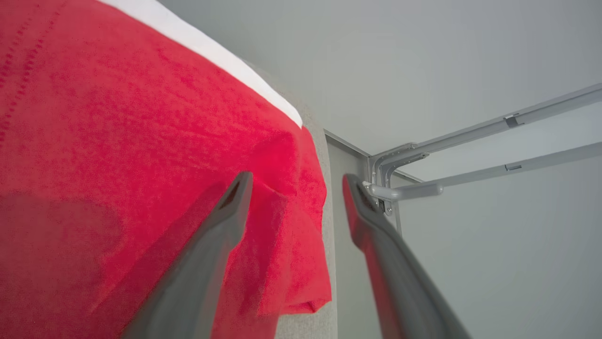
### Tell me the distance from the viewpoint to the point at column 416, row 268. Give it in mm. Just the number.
62

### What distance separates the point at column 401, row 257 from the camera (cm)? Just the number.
6.4

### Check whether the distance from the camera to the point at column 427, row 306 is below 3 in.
yes

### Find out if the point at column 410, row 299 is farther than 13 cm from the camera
no

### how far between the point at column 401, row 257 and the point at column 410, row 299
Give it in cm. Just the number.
1.1

